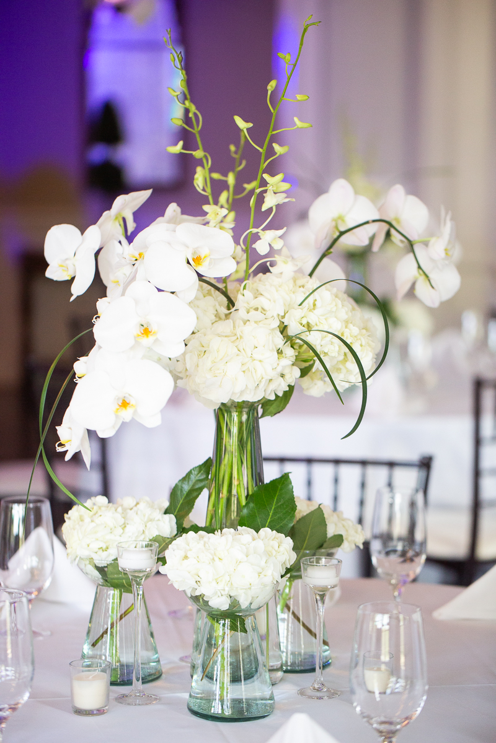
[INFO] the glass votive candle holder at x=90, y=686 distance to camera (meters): 1.457
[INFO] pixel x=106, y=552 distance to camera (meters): 1.519
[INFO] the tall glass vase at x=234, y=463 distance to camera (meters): 1.570
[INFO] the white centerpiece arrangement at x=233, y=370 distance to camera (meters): 1.440
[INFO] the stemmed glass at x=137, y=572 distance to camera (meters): 1.470
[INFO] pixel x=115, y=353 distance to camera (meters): 1.405
